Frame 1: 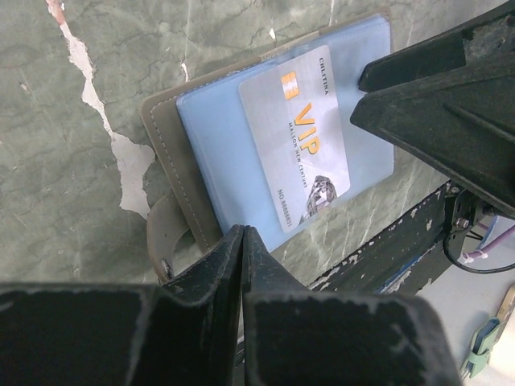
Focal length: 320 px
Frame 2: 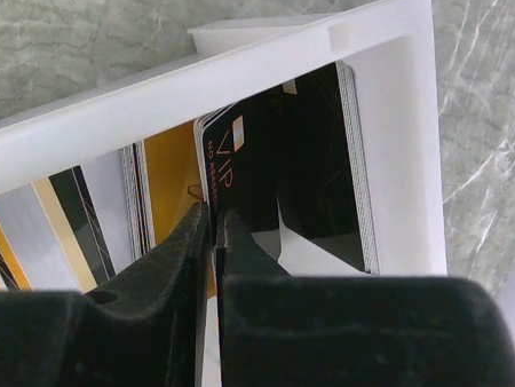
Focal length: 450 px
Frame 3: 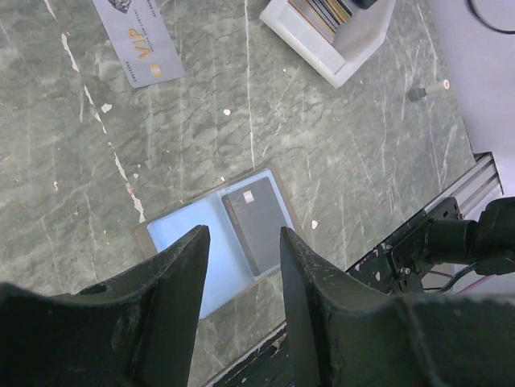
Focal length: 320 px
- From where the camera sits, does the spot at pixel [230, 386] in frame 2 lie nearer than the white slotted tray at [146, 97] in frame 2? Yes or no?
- Yes.
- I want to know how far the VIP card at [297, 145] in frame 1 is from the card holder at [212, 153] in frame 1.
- 4.7 centimetres.
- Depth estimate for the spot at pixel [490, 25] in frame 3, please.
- 55.1 centimetres.
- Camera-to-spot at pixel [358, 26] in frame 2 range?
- 11.4 centimetres.
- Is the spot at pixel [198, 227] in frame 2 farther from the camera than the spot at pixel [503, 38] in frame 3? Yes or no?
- No.
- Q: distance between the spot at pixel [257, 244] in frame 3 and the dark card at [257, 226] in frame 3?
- 1.7 centimetres.
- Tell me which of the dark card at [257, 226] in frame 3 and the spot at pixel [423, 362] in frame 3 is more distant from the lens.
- The dark card at [257, 226] in frame 3.
